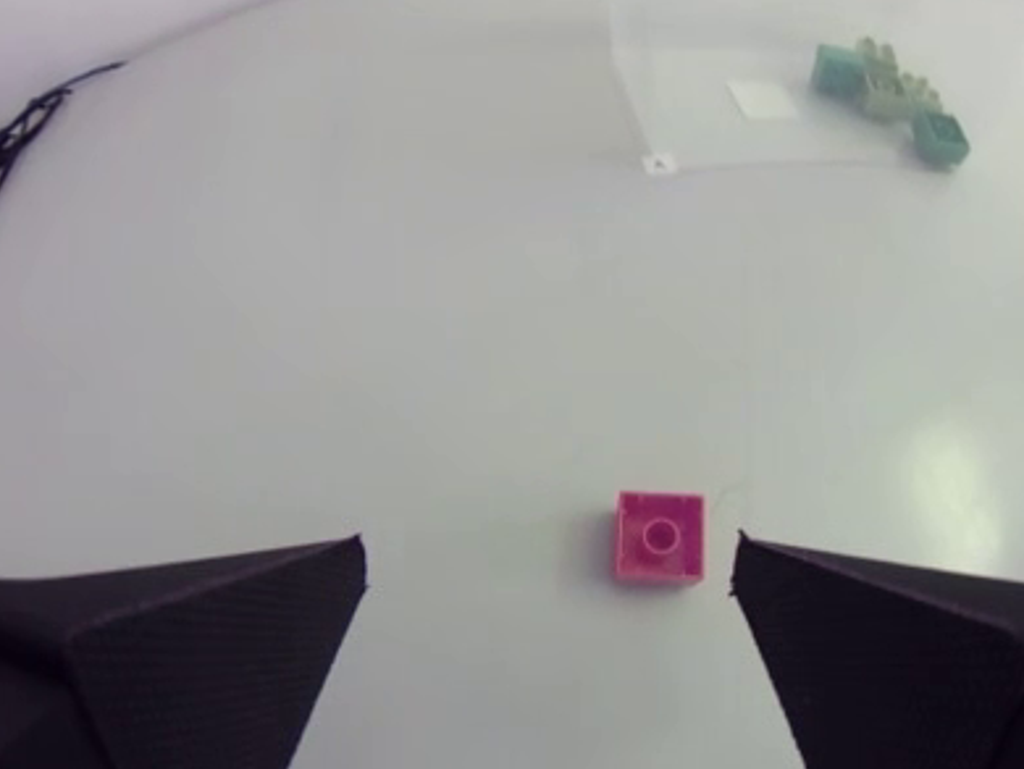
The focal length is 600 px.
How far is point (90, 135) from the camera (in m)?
0.399
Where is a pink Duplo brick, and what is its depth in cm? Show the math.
Pixel: (657, 523)
Endpoints: (615, 538), (702, 538)
Apparent size = 702 - 615 = 87 px
Actual size ≈ 3.2 cm
Depth = focal length × actual size / apparent size = 600 × 3.2 / 87 = 22.1 cm
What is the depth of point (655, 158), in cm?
31.8
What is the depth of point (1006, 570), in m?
0.207
